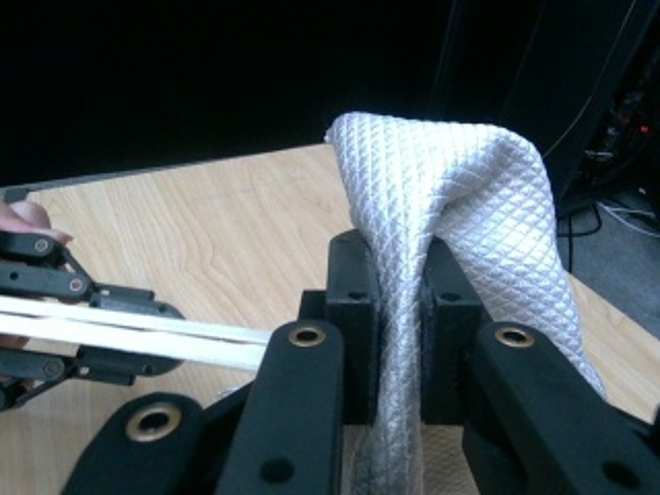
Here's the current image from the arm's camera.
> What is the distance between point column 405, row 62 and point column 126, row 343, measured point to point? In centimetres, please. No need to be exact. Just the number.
151
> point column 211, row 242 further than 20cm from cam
yes
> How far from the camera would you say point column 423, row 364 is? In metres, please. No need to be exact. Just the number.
0.08
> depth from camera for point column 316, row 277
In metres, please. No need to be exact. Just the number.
0.45
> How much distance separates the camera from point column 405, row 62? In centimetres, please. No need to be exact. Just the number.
148
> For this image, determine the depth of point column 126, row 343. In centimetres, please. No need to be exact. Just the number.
15
